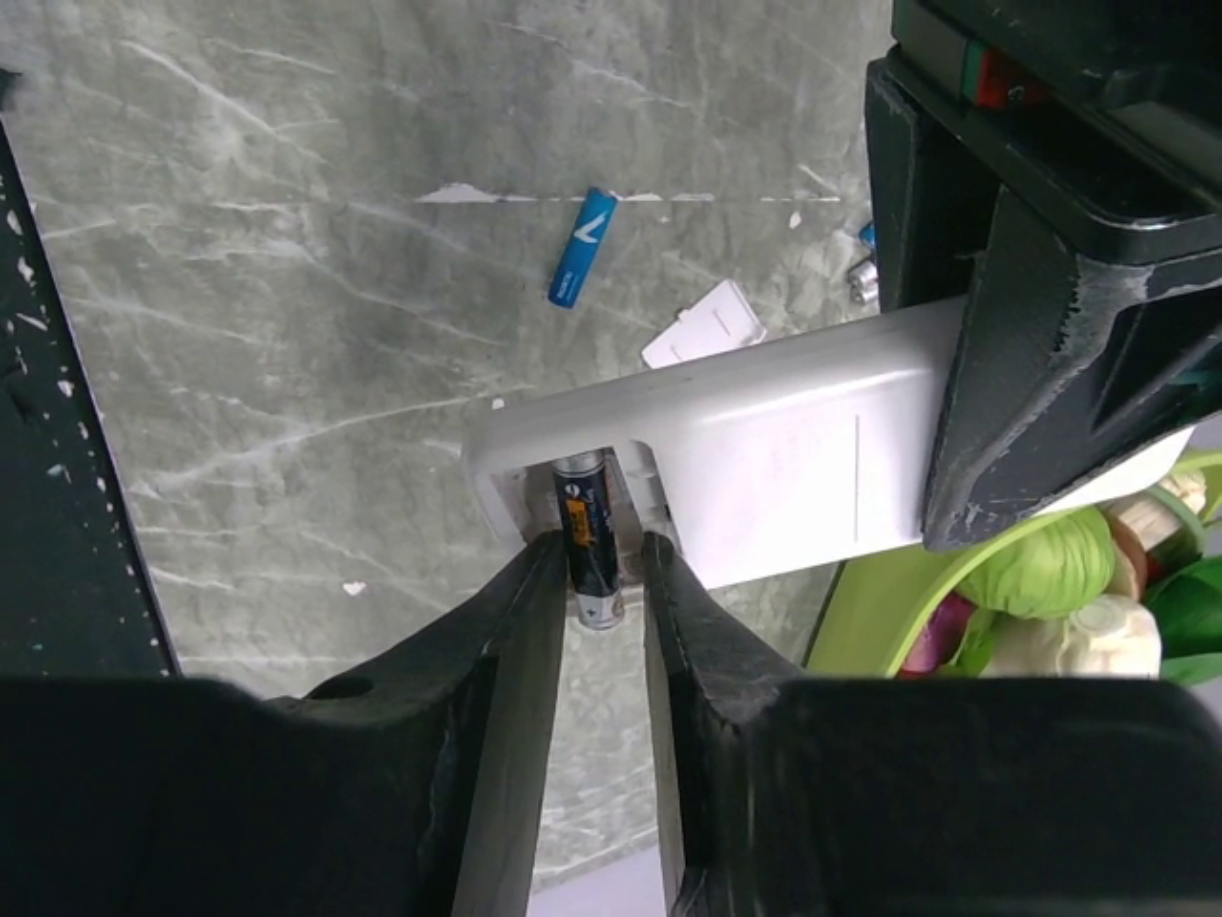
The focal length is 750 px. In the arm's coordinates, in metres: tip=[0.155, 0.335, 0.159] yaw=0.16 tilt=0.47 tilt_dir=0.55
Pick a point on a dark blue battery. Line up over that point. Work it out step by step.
Dark blue battery: pixel (581, 516)
Spot straight below the gripper: (598, 547)
Gap right in the picture ~ -0.004 m
Gap up in the picture ~ 0.013 m
Picture right, in the arm's axes = (cos(yaw), sin(yaw)) = (cos(0.16), sin(0.16)) = (0.987, 0.159)
Picture up, in the arm's axes = (-sin(yaw), cos(yaw)) = (-0.159, 0.987)
Move = gap right * picture right + gap up * picture up = -0.004 * (0.987, 0.159) + 0.013 * (-0.159, 0.987) = (-0.006, 0.012) m
New position = tip + move = (0.155, 0.335) + (-0.006, 0.012) = (0.149, 0.347) m
Length of the move = sqrt((-0.006)**2 + 0.012**2) = 0.013 m
Already lined up (within 0.02 m)? 0.013 < 0.02, so yes
